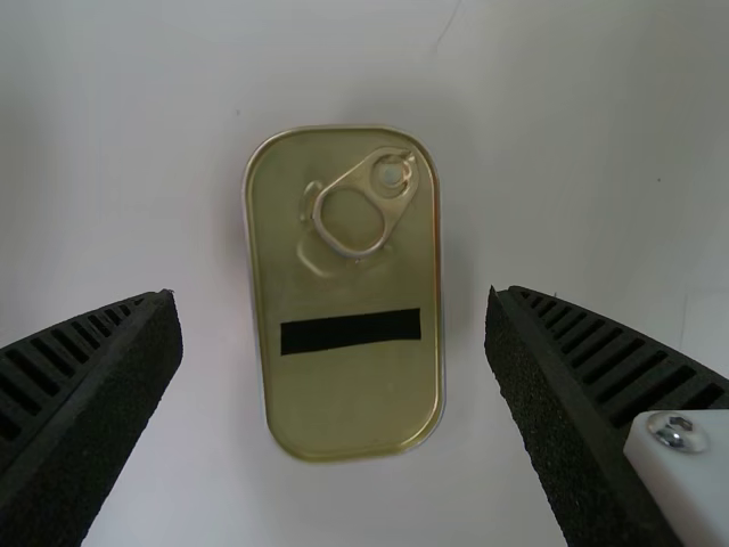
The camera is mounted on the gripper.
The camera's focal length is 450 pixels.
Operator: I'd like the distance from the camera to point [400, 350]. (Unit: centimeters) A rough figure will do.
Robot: 14 centimeters
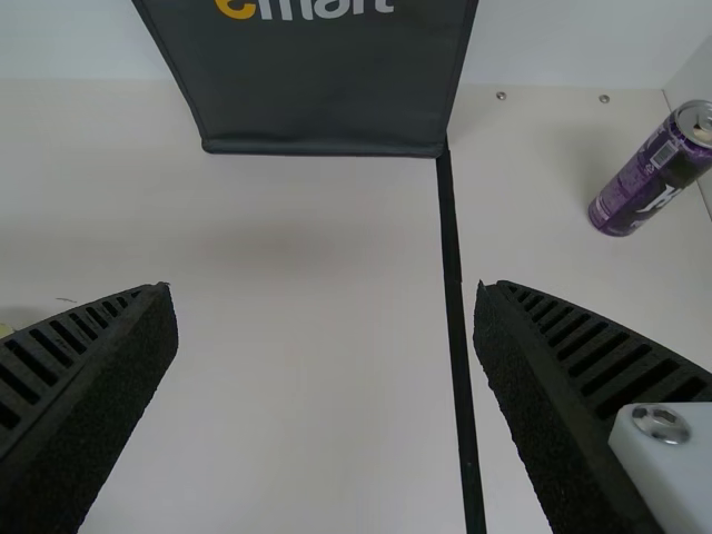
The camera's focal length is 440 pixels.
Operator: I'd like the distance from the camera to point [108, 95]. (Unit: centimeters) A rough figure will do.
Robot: 58 centimeters
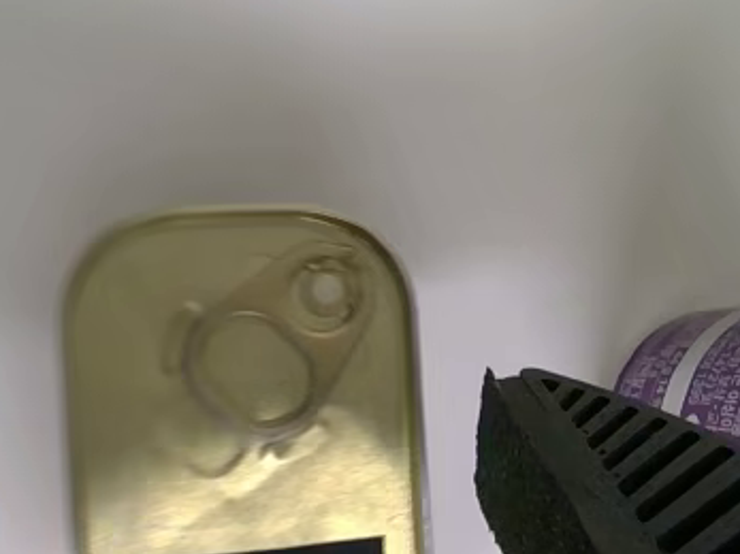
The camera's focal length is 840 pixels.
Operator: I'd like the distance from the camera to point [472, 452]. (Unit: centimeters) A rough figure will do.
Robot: 19 centimeters
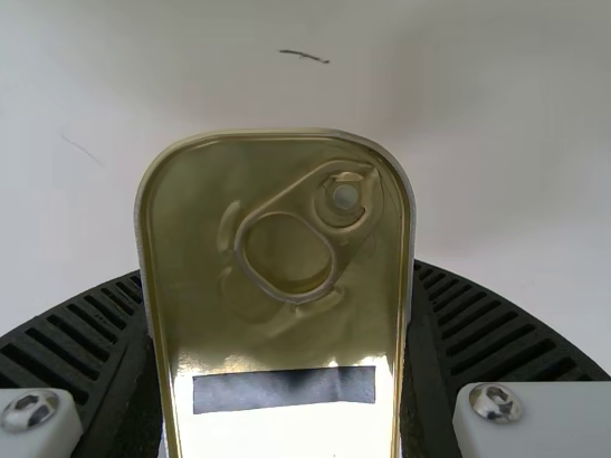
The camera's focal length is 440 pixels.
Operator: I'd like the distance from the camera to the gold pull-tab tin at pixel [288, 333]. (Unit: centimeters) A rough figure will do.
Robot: 9 centimeters
